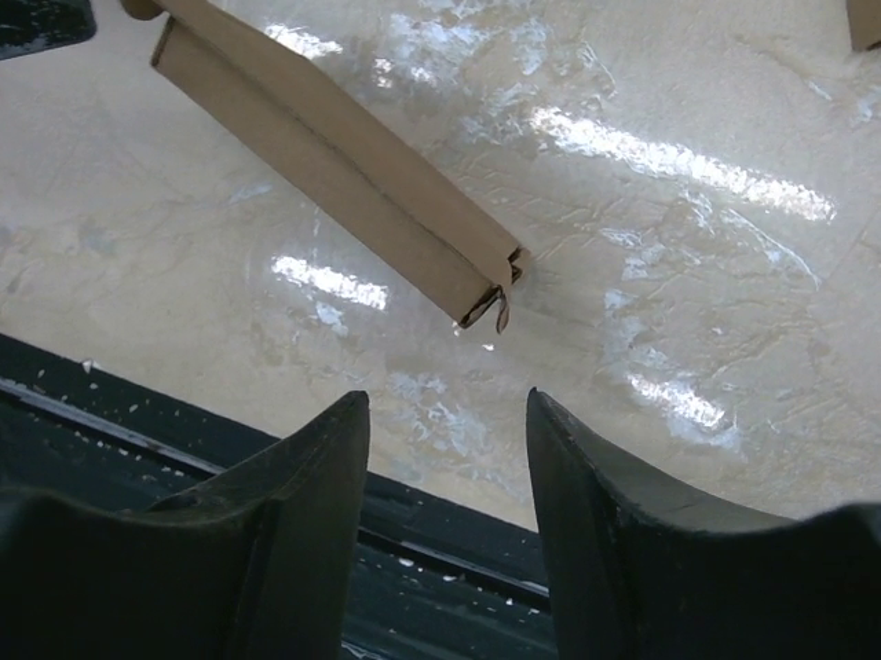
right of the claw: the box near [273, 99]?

no

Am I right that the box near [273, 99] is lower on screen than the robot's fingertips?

no

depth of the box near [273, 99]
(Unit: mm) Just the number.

160

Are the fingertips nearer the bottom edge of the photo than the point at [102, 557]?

no

